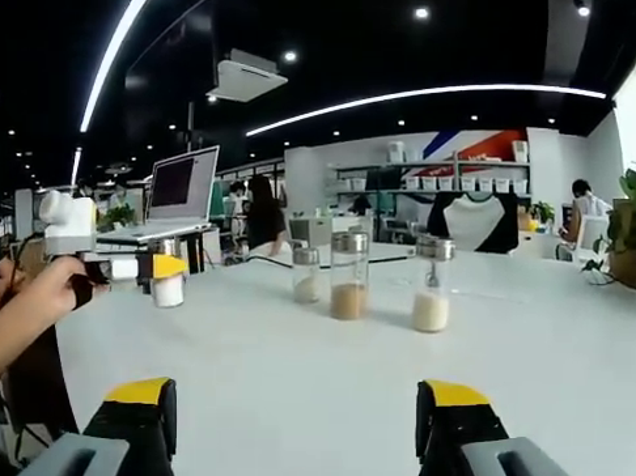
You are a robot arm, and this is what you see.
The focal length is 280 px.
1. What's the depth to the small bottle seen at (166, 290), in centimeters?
The small bottle seen at (166, 290) sits about 30.3 cm away.
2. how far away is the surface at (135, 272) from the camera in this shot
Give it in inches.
Roughly 9.9 in.
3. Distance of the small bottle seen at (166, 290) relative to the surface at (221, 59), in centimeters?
About 295.6 cm apart.
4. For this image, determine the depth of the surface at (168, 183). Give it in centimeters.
Maybe 83.8 cm.
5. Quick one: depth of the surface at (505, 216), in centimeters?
The camera is 95.0 cm from the surface at (505, 216).
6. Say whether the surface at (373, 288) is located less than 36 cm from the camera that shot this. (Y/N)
N
